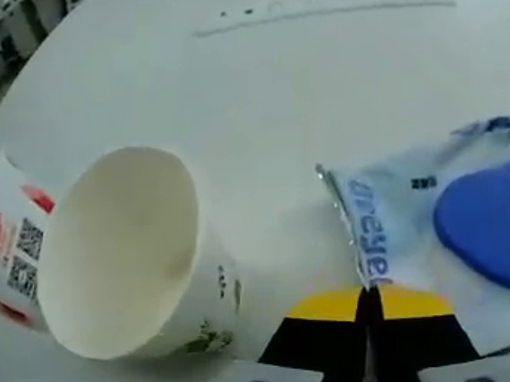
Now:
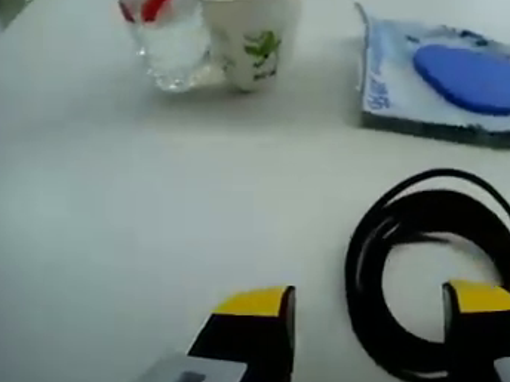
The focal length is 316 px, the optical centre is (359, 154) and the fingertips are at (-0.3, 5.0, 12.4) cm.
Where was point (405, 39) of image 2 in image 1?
[411, 188]
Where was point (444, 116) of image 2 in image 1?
[498, 324]
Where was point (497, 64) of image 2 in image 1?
out of view
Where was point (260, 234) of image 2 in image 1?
out of view
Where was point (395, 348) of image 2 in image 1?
out of view
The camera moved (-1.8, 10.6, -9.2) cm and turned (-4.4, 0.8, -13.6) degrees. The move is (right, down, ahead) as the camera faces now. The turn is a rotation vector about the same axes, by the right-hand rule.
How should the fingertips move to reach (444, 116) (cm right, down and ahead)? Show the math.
Same point in image 1: (498, 324)
Lens distortion: too large to triangulate
Estimated depth ~ 21.3 cm
Right of the camera ~ 5.9 cm
Down from the camera ~ -2.6 cm
Offset = (right, down, depth) - fingertips = (5.9, -2.6, 21.3) - (-0.3, 5.0, 12.4) = (6.2, -7.6, 8.9) cm
Between the fingers? no
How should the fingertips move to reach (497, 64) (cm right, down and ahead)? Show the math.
Same point in image 1: out of view, so can't triangulate
Estimated depth ~ 25.9 cm
Right of the camera ~ 12.5 cm
Down from the camera ~ -8.2 cm
Offset = (right, down, depth) - fingertips = (12.5, -8.2, 25.9) - (-0.3, 5.0, 12.4) = (12.8, -13.2, 13.5) cm
Between the fingers? no
